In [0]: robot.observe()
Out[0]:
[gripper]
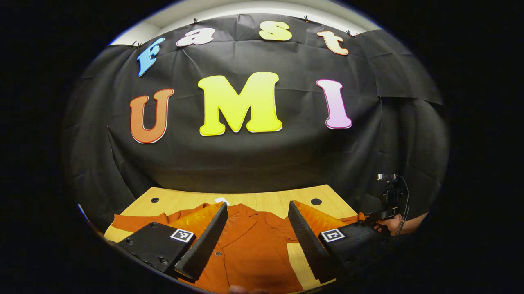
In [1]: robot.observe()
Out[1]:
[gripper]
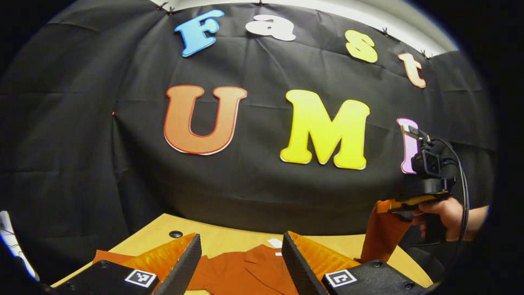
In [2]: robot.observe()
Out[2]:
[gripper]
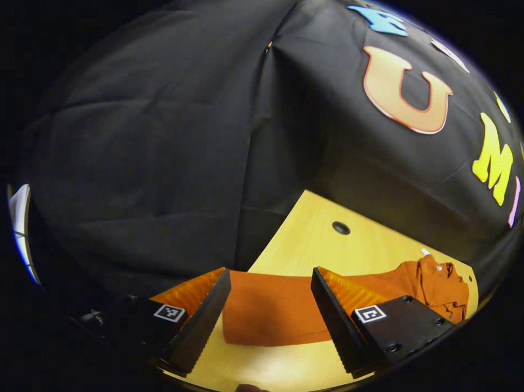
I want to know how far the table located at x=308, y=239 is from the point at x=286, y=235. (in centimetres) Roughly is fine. around 5 cm
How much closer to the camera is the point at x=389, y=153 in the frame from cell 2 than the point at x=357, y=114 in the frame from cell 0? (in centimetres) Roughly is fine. 18 cm
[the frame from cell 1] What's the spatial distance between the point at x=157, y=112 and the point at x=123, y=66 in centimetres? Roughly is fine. around 36 cm
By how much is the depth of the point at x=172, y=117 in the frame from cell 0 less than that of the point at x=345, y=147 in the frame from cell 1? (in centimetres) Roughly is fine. 12 cm
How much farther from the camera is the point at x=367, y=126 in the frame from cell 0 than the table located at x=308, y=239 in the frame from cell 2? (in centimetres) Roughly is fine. 23 cm
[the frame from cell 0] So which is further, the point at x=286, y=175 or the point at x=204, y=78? the point at x=286, y=175
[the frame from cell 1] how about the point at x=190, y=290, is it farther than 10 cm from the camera yep
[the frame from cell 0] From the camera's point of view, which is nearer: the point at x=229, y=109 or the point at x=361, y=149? the point at x=229, y=109
